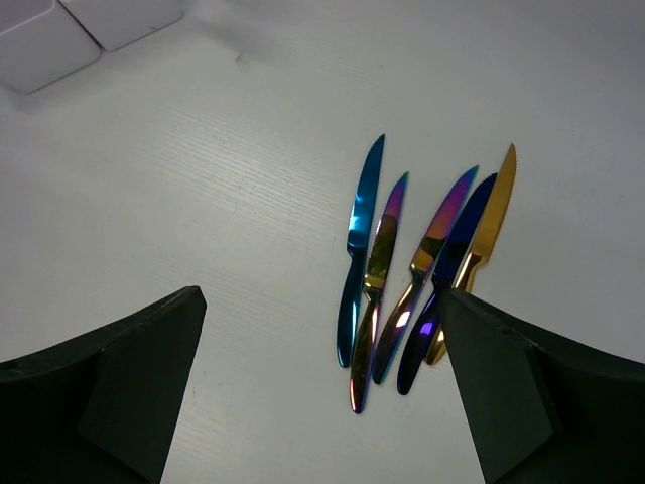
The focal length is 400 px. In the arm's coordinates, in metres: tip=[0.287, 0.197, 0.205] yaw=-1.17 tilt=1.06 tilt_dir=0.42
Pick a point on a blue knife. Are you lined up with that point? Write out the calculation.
Blue knife: at (361, 217)
Going straight down, the gripper lands at: (332, 311)
Offset right in the picture ≈ 0.027 m
Offset up in the picture ≈ 0.084 m
Picture right, in the arm's axes = (cos(yaw), sin(yaw)) = (cos(-1.17), sin(-1.17)) = (0.390, -0.921)
Picture up, in the arm's axes = (-sin(yaw), cos(yaw)) = (0.921, 0.390)
Move = offset right · picture right + offset up · picture up = 0.027 · (0.390, -0.921) + 0.084 · (0.921, 0.390) = (0.088, 0.008) m
Target = tip + move = (0.287, 0.197) + (0.088, 0.008) = (0.375, 0.205) m
Length of the move = √(0.088² + 0.008²) = 0.088 m
Lined up (within 0.02 m)? 0.088 ≥ 0.02, so no
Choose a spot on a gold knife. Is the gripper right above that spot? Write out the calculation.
Gold knife: at (485, 237)
Going straight down, the gripper lands at: (332, 311)
Offset right in the picture ≈ 0.137 m
Offset up in the picture ≈ 0.064 m
Picture right, in the arm's axes = (cos(yaw), sin(yaw)) = (cos(-1.17), sin(-1.17)) = (0.390, -0.921)
Picture up, in the arm's axes = (-sin(yaw), cos(yaw)) = (0.921, 0.390)
Move = offset right · picture right + offset up · picture up = 0.137 · (0.390, -0.921) + 0.064 · (0.921, 0.390) = (0.112, -0.101) m
Target = tip + move = (0.287, 0.197) + (0.112, -0.101) = (0.399, 0.096) m
Length of the move = √(0.112² + (-0.101)²) = 0.151 m
Lined up (within 0.02 m)? 0.151 ≥ 0.02, so no
